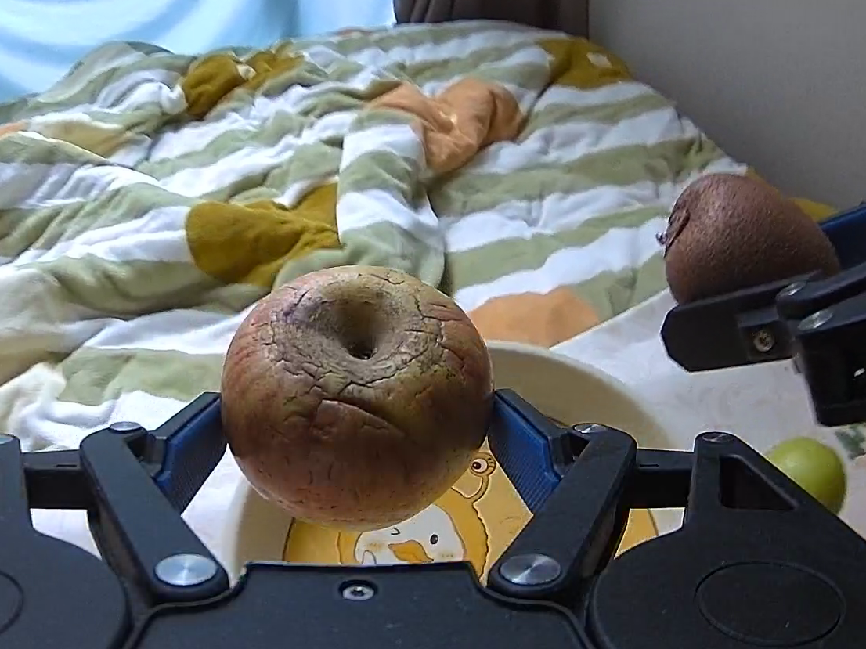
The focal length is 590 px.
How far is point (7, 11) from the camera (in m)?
1.04
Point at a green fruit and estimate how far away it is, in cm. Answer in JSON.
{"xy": [810, 470], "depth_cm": 17.7}
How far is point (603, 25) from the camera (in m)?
1.12
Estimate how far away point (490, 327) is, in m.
0.49
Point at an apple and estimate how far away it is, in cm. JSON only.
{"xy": [357, 398], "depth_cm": 11.0}
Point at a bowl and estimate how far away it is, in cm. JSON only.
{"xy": [594, 388], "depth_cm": 23.8}
